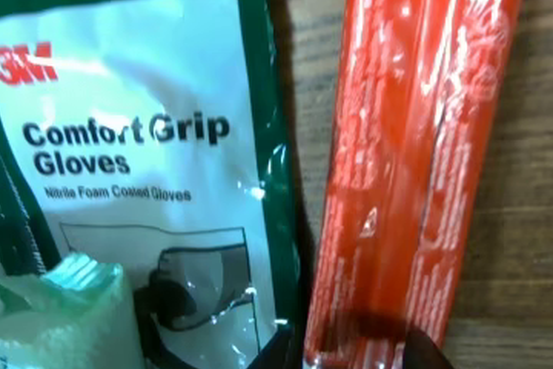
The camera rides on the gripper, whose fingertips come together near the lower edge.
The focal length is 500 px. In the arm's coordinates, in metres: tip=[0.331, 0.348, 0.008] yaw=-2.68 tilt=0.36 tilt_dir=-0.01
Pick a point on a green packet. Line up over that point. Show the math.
Green packet: pixel (6, 368)
Going straight down, the gripper lands at: (356, 342)
Offset right in the image ≈ -0.062 m
Offset up in the image ≈ -0.004 m
Image right, in the arm's axes = (cos(yaw), sin(yaw)) = (cos(-2.68), sin(-2.68)) = (-0.895, -0.445)
Image up, in the arm's axes = (-sin(yaw), cos(yaw)) = (0.445, -0.895)
Move = offset right × image right + offset up × image up = -0.062 × (-0.895, -0.445) + (-0.004) × (0.445, -0.895) = (0.054, 0.031) m
Goal = tip + move = (0.331, 0.348) + (0.054, 0.031) = (0.385, 0.379) m
Distance to move = √(0.054² + 0.031²) = 0.062 m
Lined up before the move (within 0.02 m)? 0.062 ≥ 0.02, so no
